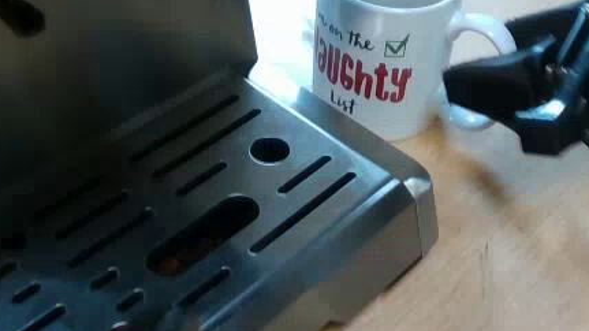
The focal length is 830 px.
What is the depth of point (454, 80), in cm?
43.3
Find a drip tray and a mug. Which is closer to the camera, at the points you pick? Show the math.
Drip tray: pixel (357, 199), depth ≈ 37.2 cm
Mug: pixel (384, 28), depth ≈ 42.5 cm
Compare the depths: 37.2 < 42.5
Closer to the camera: drip tray
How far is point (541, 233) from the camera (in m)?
0.450
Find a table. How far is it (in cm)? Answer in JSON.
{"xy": [562, 301], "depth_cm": 41.9}
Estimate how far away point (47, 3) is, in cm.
31.9
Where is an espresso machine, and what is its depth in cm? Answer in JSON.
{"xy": [97, 28], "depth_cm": 34.5}
